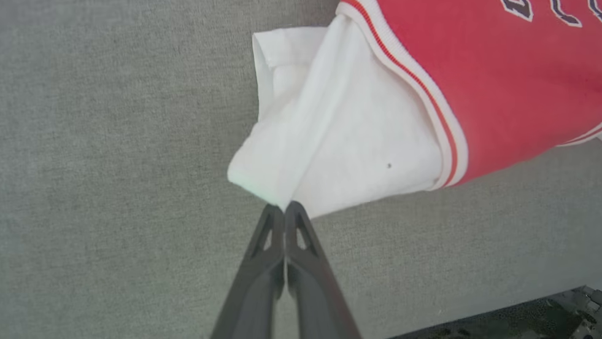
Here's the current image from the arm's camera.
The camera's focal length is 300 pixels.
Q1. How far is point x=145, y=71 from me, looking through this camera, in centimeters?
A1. Point x=145, y=71 has a depth from the camera of 16.2 cm.

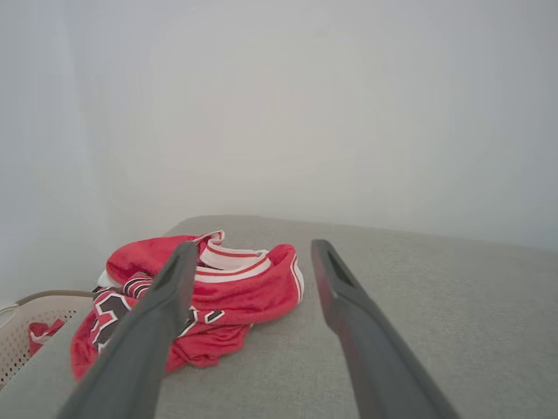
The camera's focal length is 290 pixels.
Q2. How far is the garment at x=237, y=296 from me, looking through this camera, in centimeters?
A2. The garment at x=237, y=296 has a depth from the camera of 25.1 cm.

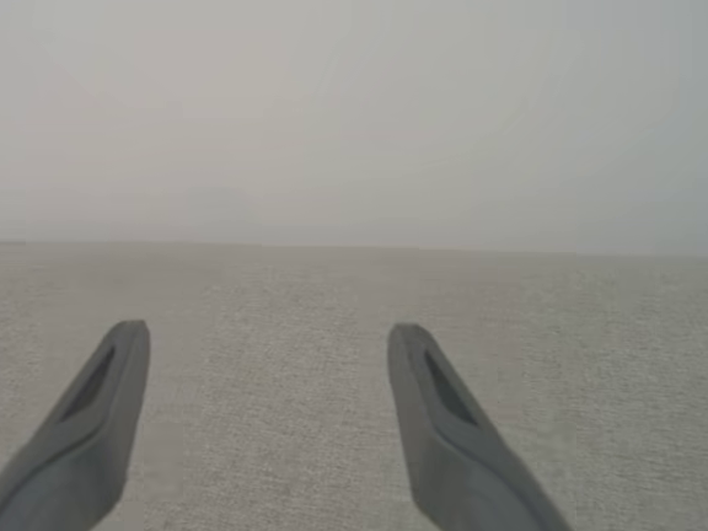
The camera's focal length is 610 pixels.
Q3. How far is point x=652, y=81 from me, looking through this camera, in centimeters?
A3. Point x=652, y=81 has a depth from the camera of 51.5 cm.

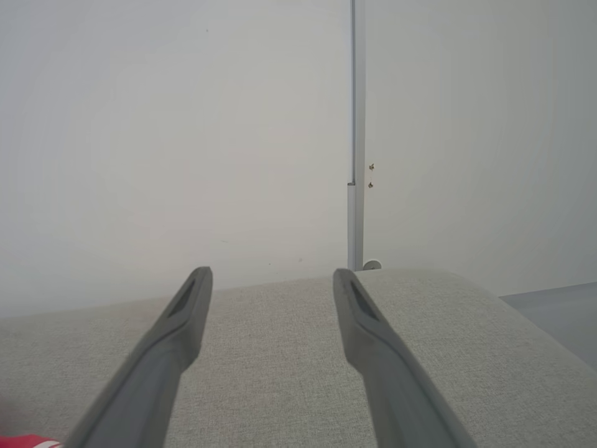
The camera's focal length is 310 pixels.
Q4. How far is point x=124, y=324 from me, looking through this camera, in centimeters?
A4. Point x=124, y=324 has a depth from the camera of 36.9 cm.

